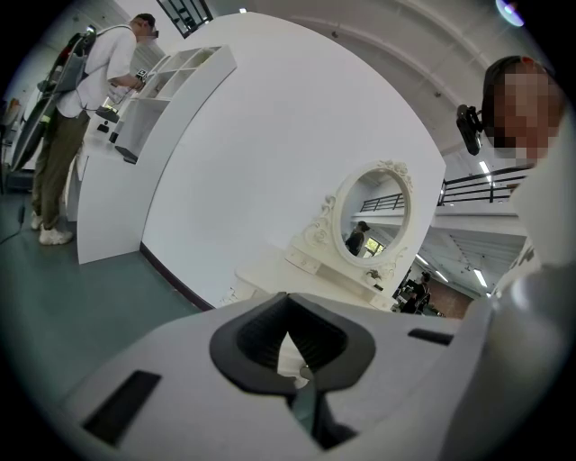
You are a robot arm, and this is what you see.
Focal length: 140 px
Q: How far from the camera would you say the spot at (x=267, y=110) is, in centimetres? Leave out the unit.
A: 73.4
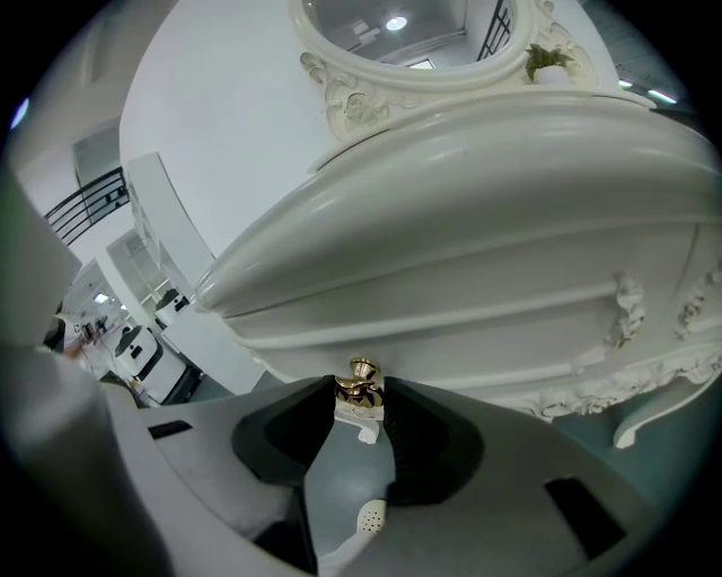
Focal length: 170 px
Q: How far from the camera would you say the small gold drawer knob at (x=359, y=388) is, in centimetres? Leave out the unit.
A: 9.4
